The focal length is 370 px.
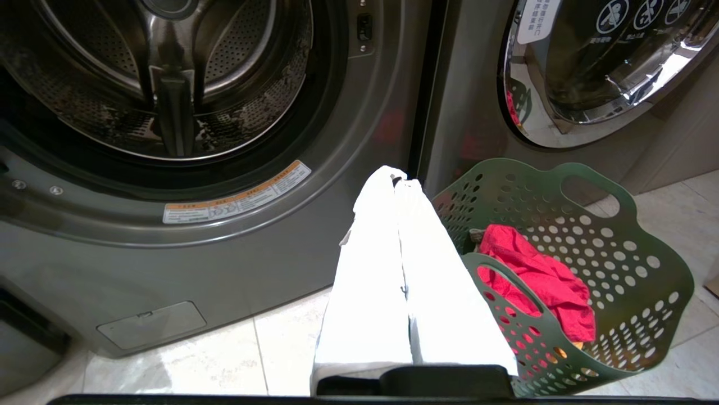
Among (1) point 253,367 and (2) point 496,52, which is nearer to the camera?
(2) point 496,52

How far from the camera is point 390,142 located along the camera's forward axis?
61.2cm

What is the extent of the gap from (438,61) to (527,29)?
0.418 feet

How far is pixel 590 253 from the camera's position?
0.678m

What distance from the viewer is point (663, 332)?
0.543 meters

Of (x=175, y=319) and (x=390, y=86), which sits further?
(x=175, y=319)

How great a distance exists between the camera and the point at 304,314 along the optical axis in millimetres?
801

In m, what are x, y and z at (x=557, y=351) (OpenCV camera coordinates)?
(0.267, 0.199, 0.492)

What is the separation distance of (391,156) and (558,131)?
12.60 inches

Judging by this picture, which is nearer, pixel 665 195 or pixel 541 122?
pixel 541 122

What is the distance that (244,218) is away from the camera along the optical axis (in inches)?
23.87

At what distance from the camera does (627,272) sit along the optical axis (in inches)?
25.12

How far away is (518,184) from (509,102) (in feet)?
0.641

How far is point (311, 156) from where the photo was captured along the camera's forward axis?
60.0 centimetres

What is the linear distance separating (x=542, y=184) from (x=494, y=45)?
0.975 feet

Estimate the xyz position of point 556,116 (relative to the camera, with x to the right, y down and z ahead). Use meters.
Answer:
(0.349, -0.155, 0.649)

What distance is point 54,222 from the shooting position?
497 millimetres
